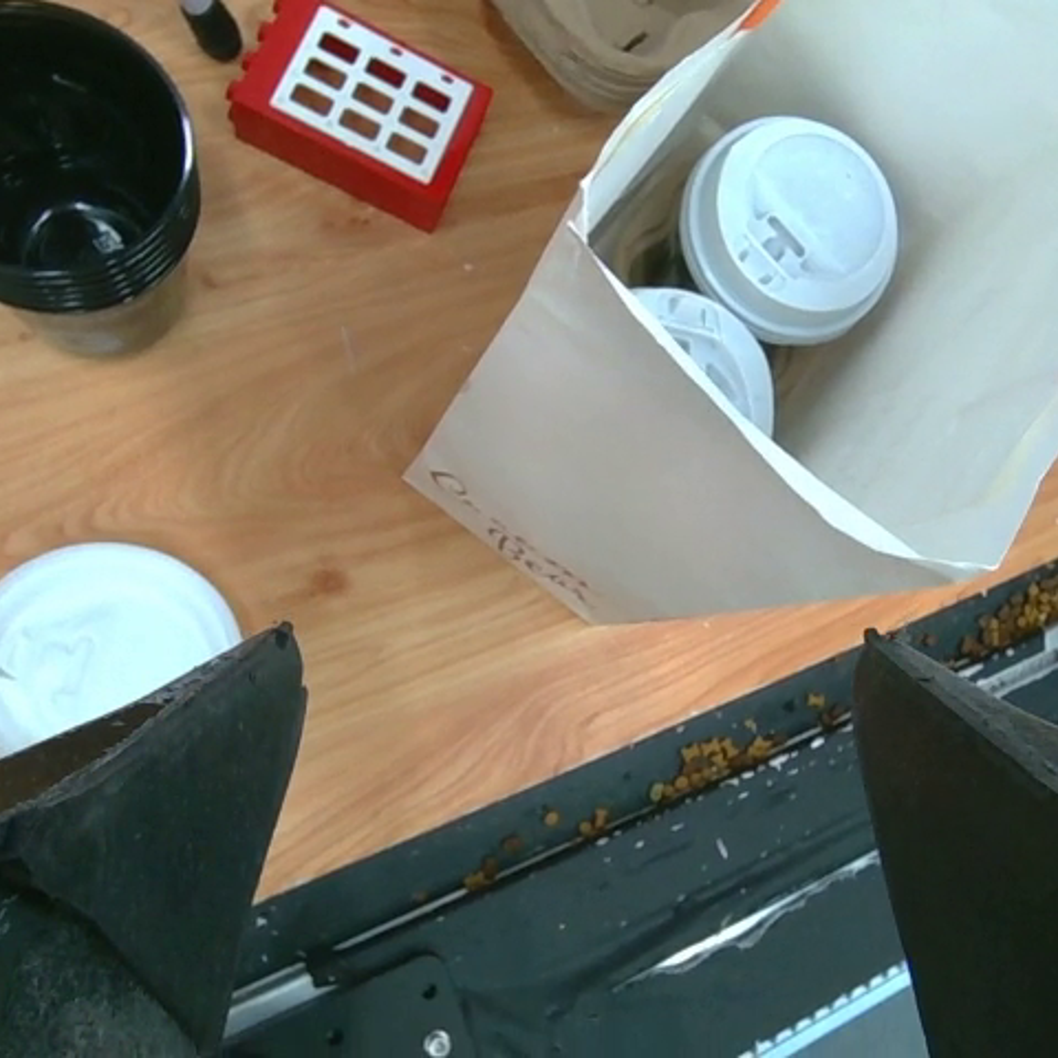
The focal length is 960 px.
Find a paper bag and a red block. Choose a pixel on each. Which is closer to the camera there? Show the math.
Paper bag: pixel (1032, 111), depth ≈ 32.9 cm
Red block: pixel (351, 104), depth ≈ 40.8 cm
Depths: 32.9 < 40.8
Closer: paper bag
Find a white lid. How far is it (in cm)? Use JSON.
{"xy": [98, 622], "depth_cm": 34.8}
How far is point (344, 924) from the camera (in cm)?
40.6
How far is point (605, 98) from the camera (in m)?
0.428
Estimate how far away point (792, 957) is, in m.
0.449
